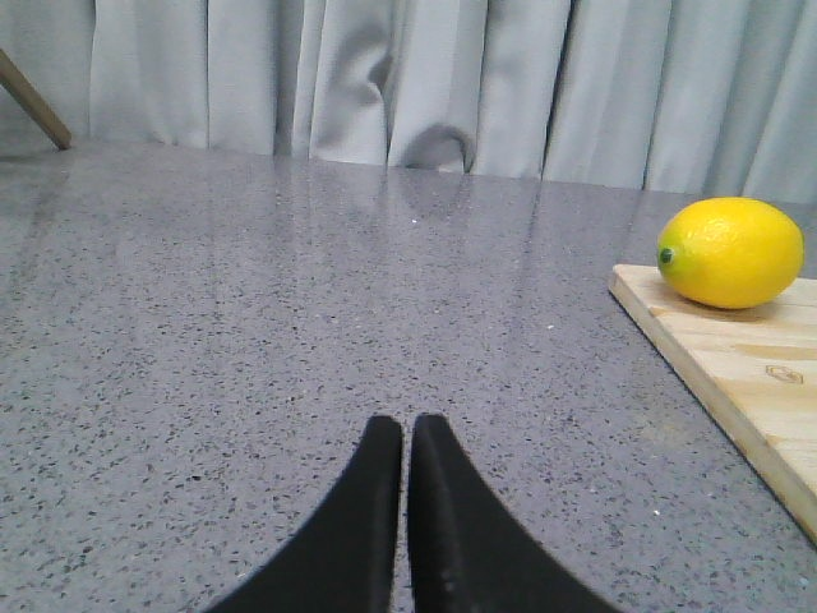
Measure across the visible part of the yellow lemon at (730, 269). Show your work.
Physical size ≈ 6.5 cm
Edge pixels: (730, 197), (730, 309)
Size in pixels = 309 − 197 = 112 px
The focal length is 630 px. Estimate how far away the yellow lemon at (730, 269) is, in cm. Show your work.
Distance from the camera = focal length × physical size / size in pixels = 630 × 6.5 / 112 = 36.6 cm
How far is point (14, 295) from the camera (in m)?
0.344
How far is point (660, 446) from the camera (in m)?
0.272
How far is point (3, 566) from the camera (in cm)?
18.7
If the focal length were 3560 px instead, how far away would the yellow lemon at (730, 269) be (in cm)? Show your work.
Distance from the camera = focal length × physical size / size in pixels = 3560 × 6.5 / 112 = 206.6 cm
